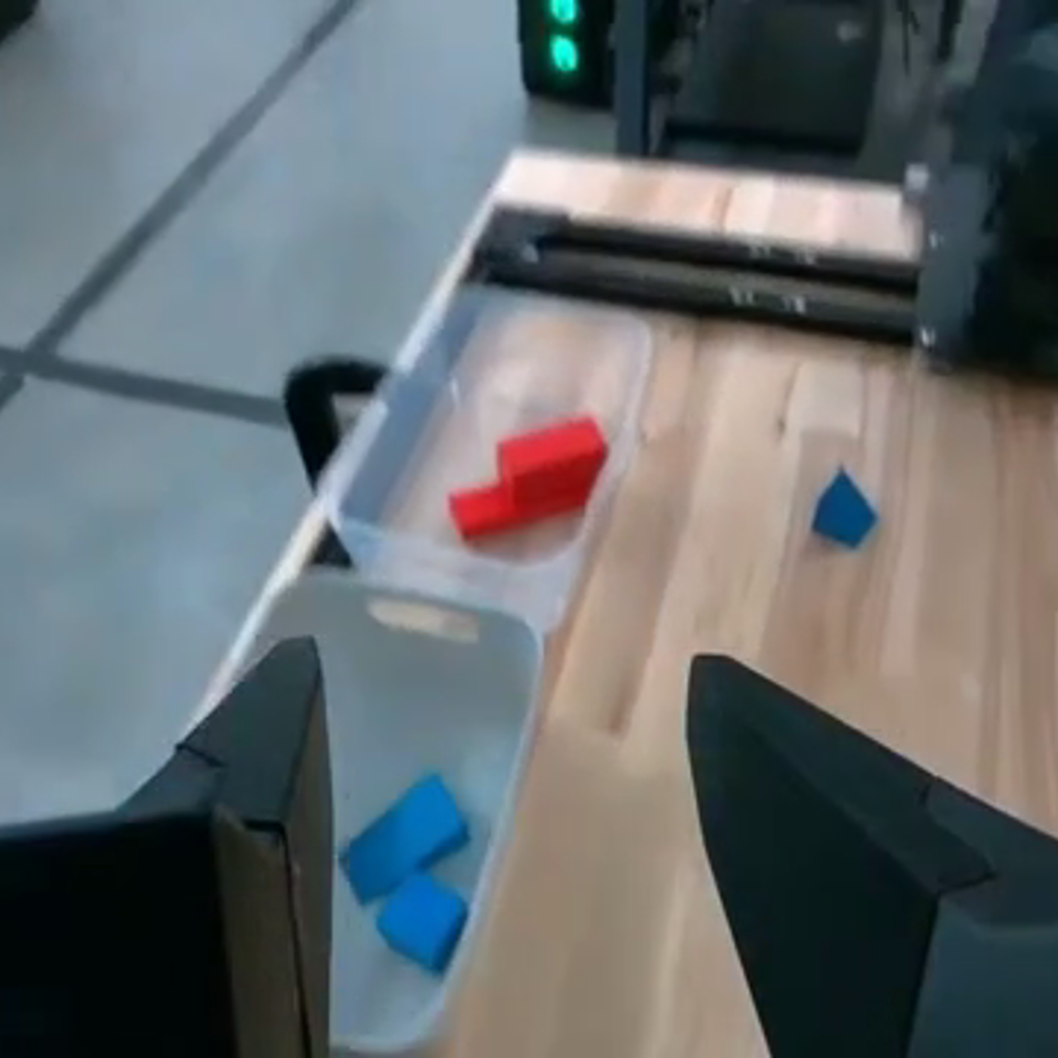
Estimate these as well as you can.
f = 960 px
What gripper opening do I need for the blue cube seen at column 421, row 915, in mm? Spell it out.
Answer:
Thirty-three millimetres
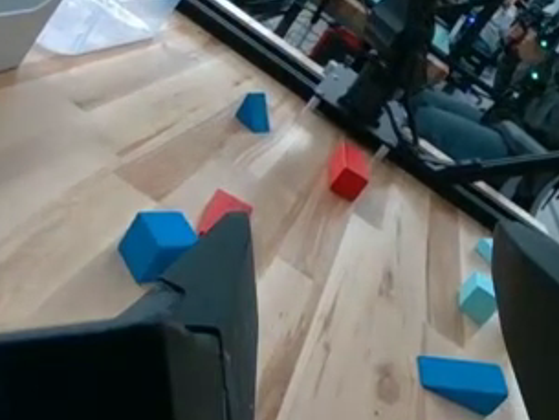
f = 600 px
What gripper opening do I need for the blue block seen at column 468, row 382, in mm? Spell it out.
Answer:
Thirty-three millimetres
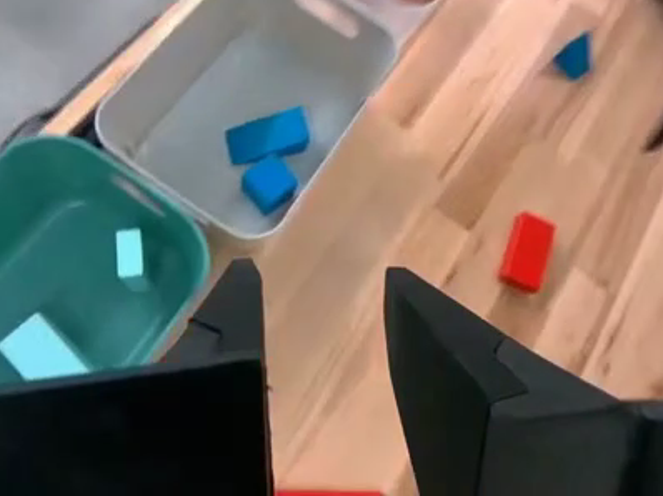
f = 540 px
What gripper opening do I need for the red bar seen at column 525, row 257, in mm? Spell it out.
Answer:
Thirty-four millimetres
